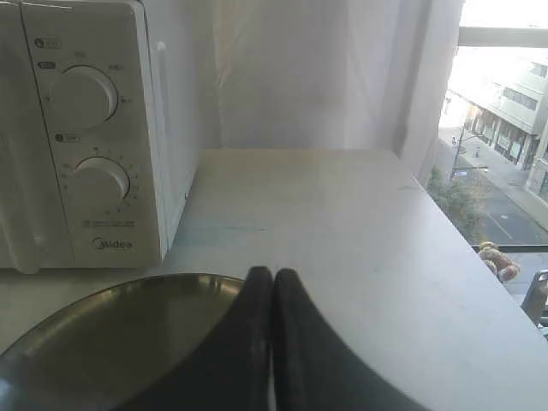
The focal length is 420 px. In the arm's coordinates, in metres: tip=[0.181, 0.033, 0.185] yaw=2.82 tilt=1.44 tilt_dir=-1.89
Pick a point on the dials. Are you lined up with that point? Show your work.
Dials: at (82, 96)
Going straight down, the gripper lands: below the picture
Gap right in the picture: about -0.144 m
Gap up in the picture: about 0.234 m
Picture right, in the arm's axes = (cos(yaw), sin(yaw)) = (cos(2.82), sin(2.82)) = (-0.949, 0.316)
Picture up, in the arm's axes = (-sin(yaw), cos(yaw)) = (-0.316, -0.949)
Move = gap right * picture right + gap up * picture up = -0.144 * (-0.949, 0.316) + 0.234 * (-0.316, -0.949) = (0.063, -0.268) m
Goal = tip + move = (0.181, 0.033) + (0.063, -0.268) = (0.244, -0.235) m
Distance to move = sqrt(0.063^2 + (-0.268)^2) = 0.275 m
Lined up (within 0.02 m)? 0.275 >= 0.02, so no
